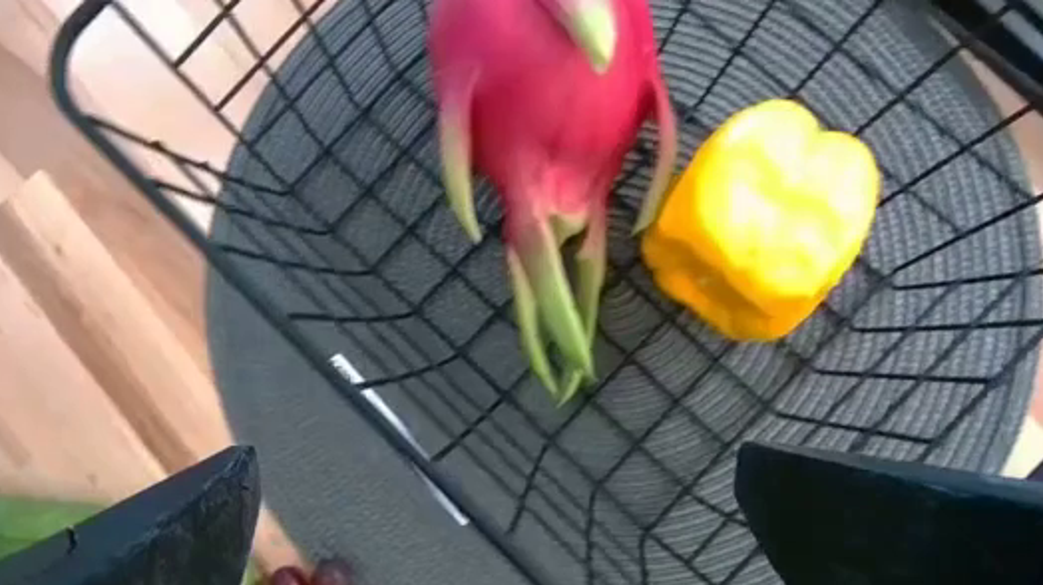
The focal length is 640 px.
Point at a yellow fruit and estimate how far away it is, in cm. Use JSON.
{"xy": [769, 207], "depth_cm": 22.6}
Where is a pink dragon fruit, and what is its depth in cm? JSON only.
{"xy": [550, 100], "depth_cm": 22.8}
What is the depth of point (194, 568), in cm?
8.1
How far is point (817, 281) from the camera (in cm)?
22.5
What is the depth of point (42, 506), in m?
0.287
